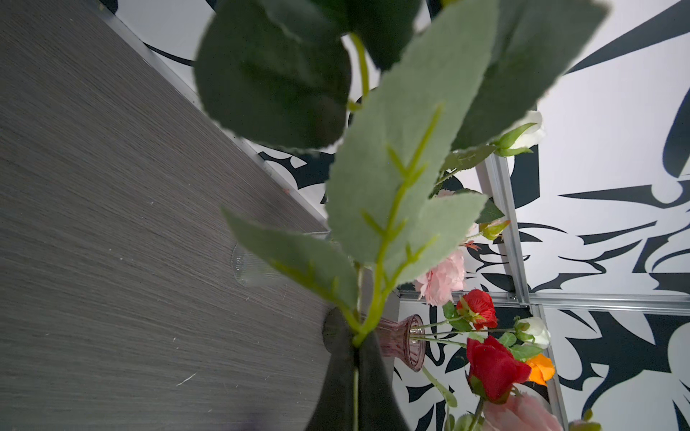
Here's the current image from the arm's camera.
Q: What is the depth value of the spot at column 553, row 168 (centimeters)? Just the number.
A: 40
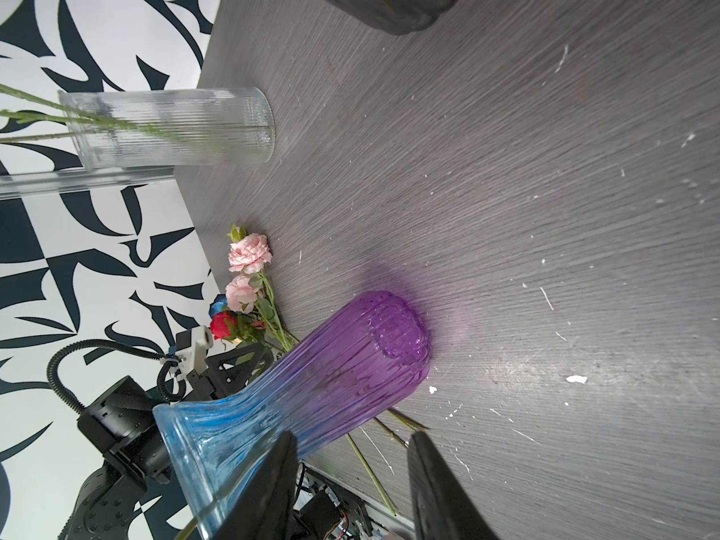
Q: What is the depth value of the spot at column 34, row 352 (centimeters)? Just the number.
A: 59
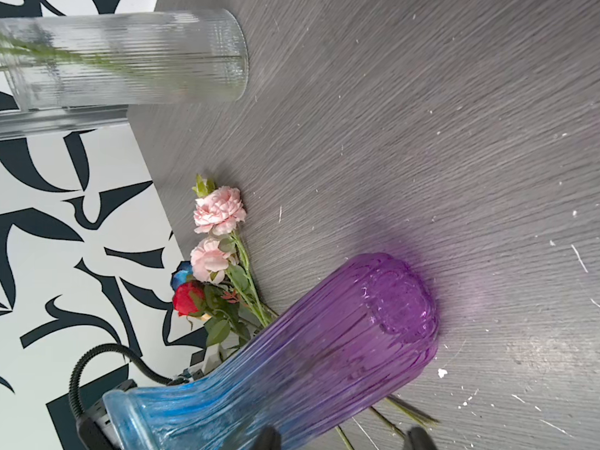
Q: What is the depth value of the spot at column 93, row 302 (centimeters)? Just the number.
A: 77
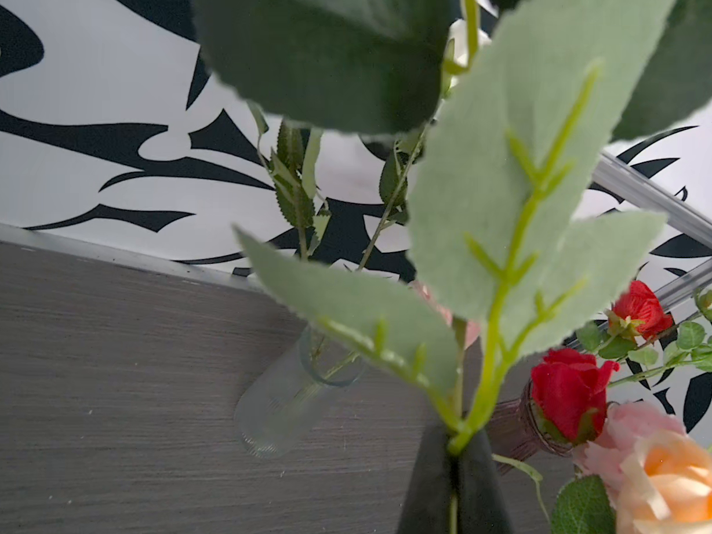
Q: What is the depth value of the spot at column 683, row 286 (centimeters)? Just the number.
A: 67
